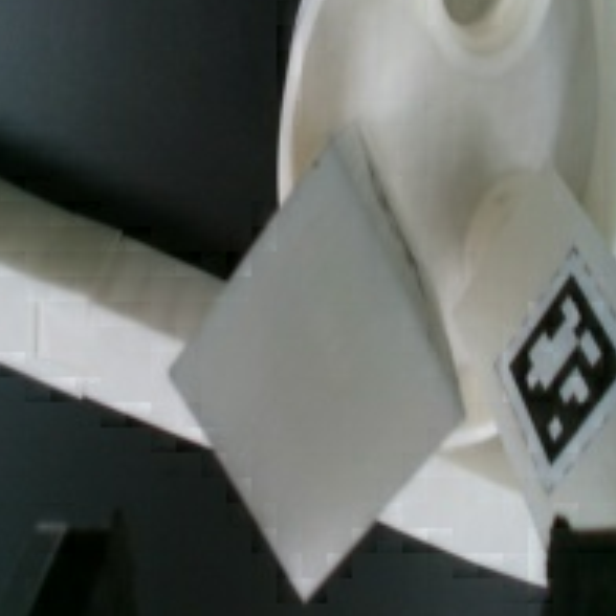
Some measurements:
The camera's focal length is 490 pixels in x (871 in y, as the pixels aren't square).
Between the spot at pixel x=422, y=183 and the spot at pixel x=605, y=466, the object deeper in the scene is the spot at pixel x=422, y=183.
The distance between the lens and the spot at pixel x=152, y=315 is 15.9cm.
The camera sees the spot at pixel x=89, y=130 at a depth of 16.8cm.
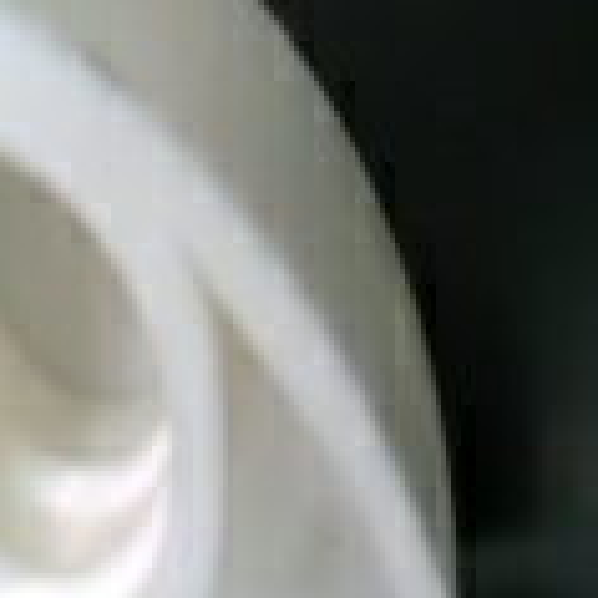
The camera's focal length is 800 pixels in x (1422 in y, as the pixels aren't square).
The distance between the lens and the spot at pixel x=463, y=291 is 8.8cm.
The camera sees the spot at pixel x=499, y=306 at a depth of 8.8cm.
